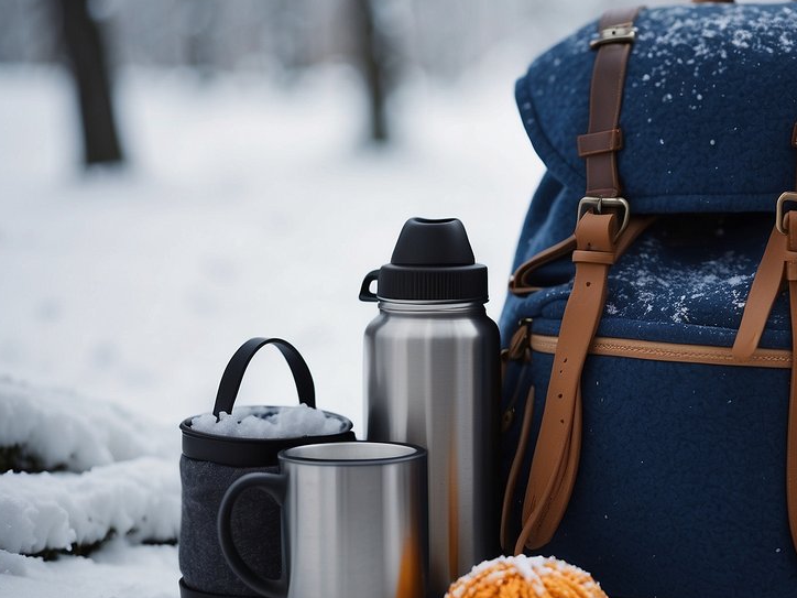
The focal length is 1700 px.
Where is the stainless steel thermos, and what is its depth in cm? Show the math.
Position in the image: (437, 387)
Opposite edges: (416, 218), (461, 574)
Apparent size = √((461 − 416)² + (574 − 218)²) = 359 px
Actual size ≈ 21.8 cm
Depth = focal length × actual size / apparent size = 1700 × 21.8 / 359 = 103.2 cm
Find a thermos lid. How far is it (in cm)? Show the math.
Position in the image: (429, 267)
Opposite edges: (361, 283), (483, 264)
Apparent size = √((483 − 361)² + (283 − 264)²) = 123 px
Actual size ≈ 7.5 cm
Depth = focal length × actual size / apparent size = 1700 × 7.5 / 123 = 103.7 cm
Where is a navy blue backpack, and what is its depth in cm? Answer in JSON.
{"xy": [774, 310], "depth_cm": 103.2}
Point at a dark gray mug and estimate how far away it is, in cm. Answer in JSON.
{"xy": [342, 543], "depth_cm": 95.8}
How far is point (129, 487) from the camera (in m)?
1.169
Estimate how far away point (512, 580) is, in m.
0.941
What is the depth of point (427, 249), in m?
1.030
